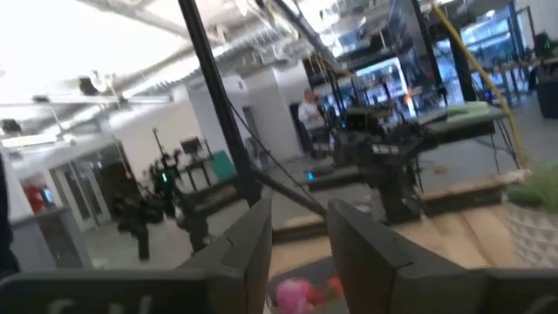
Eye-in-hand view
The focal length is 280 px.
Between the spot at pixel (152, 133) and the spot at pixel (527, 186), the one that lies farther from the camera is the spot at pixel (152, 133).
The camera sees the spot at pixel (448, 128) at a depth of 0.92 m.
The spot at pixel (147, 19) sits 3.30 m from the camera.
Looking through the camera, the spot at pixel (276, 71) is about 5.36 m away.
As far as I can tell, the spot at pixel (67, 228) is 1.09 m from the camera.
The camera's distance to the spot at pixel (251, 85) comes out to 5.47 m.
